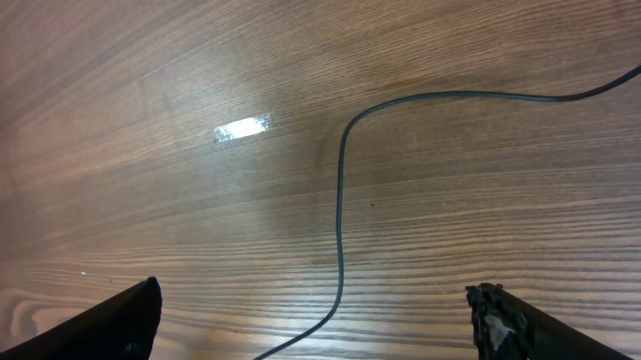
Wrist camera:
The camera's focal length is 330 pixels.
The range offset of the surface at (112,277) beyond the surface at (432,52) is 208 millimeters.
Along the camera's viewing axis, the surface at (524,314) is 73 millimeters out.
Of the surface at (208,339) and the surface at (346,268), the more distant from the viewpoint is the surface at (208,339).
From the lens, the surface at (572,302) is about 260 millimeters away.
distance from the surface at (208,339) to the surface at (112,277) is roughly 190 millimeters
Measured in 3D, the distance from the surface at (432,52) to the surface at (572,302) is 236 millimeters.
